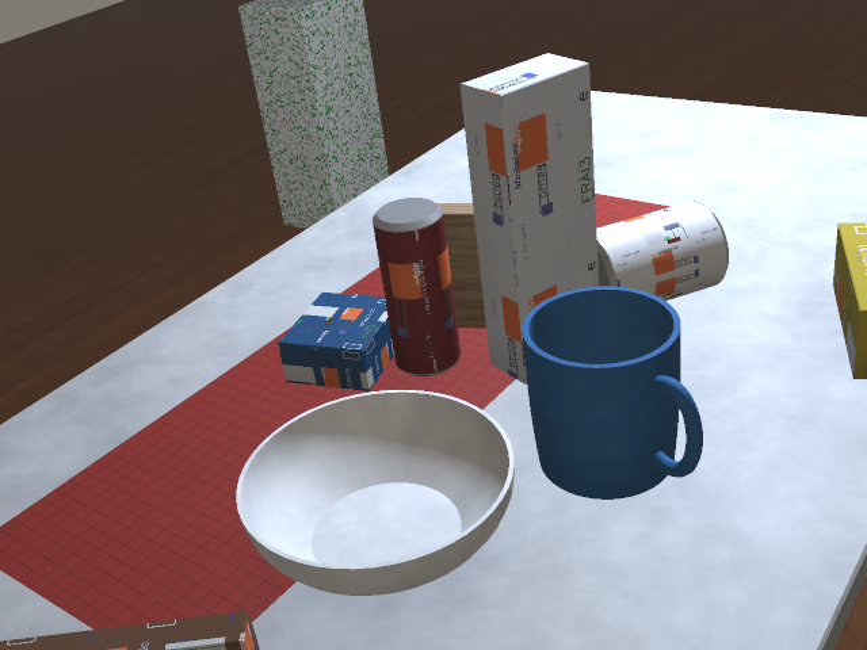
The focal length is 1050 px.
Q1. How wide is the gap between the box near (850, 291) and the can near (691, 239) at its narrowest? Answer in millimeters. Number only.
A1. 84

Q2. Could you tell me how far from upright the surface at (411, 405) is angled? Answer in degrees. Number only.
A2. 10

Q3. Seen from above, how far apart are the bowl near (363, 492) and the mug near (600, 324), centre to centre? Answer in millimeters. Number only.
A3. 161

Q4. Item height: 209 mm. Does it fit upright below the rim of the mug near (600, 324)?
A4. no

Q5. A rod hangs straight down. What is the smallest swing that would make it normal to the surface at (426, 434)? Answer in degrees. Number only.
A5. 55

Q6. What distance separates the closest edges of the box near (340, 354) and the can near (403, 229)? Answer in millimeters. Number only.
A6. 4

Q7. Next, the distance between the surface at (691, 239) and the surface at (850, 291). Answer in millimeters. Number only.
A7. 128

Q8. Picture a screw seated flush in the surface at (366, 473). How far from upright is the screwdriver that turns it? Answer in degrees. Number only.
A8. 35

